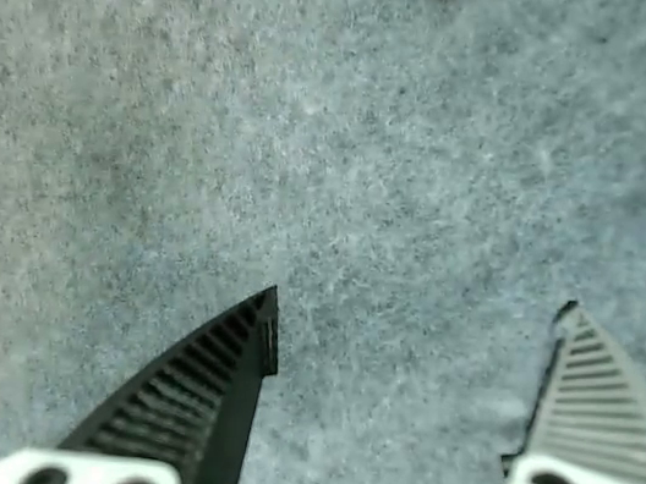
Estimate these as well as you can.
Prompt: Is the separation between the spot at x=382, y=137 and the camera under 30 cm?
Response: yes

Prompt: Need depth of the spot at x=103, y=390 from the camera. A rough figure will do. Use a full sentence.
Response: Relative to the camera, the spot at x=103, y=390 sits at a depth of 20 cm.

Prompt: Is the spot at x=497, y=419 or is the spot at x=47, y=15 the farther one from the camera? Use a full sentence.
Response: Measured from the camera, the farther of the spot at x=497, y=419 and the spot at x=47, y=15 is the spot at x=47, y=15.

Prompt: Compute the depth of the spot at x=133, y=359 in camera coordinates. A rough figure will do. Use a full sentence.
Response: The z-distance from the camera to the spot at x=133, y=359 is 19 cm.

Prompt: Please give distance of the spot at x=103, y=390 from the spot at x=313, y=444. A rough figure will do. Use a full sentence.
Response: The spot at x=103, y=390 and the spot at x=313, y=444 sit about 8 cm from each other.

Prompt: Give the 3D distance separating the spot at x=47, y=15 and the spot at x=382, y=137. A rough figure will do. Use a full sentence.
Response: The distance from the spot at x=47, y=15 to the spot at x=382, y=137 is 13 cm.

